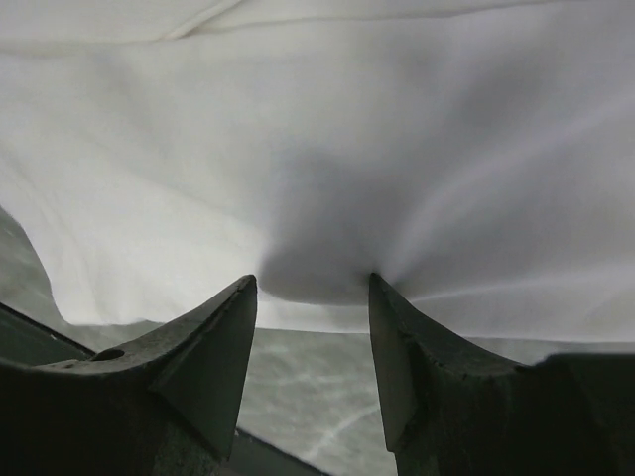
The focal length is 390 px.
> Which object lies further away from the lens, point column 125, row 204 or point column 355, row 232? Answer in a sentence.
Point column 125, row 204 is further.
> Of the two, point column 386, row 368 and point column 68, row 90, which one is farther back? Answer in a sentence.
The farther one is point column 68, row 90.
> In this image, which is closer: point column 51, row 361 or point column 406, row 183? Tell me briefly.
Point column 406, row 183, by the look of it.
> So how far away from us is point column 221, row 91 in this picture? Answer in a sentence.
Its depth is about 123 mm.
